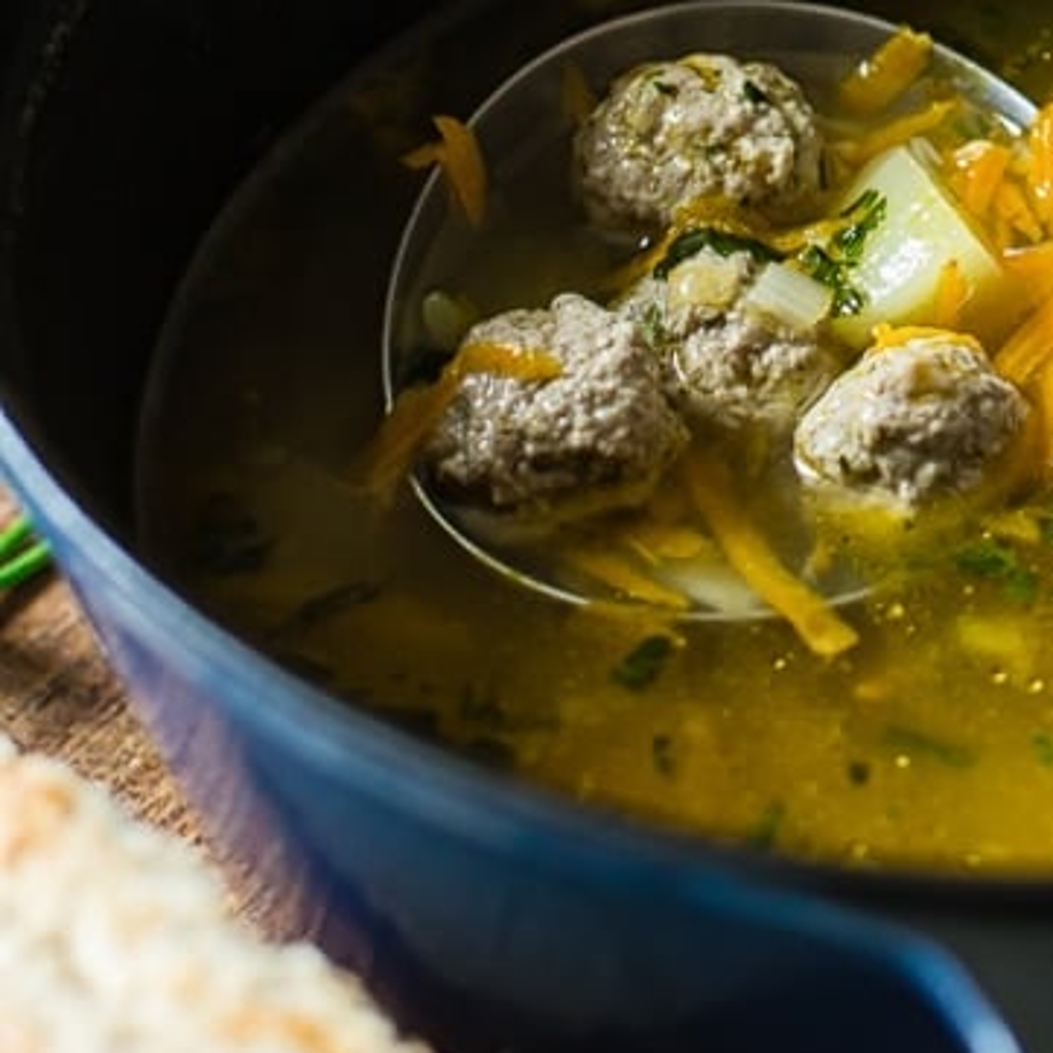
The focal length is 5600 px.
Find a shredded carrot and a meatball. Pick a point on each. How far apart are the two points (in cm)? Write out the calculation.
Shredded carrot: pixel (765, 564), depth ≈ 67.6 cm
Meatball: pixel (555, 415), depth ≈ 67.8 cm
Gap across the image ≈ 3.1 cm
Depth gap = 67.8 − 67.6 = 0.2 cm
Distance = √(gap across the image² + depth gap²) = √(3.1² + 0.2²) = 3.1 cm
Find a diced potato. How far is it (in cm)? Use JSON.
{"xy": [914, 252], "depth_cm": 70.6}
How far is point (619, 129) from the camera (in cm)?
72.3
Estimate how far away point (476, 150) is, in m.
0.739
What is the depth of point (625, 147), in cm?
72.1
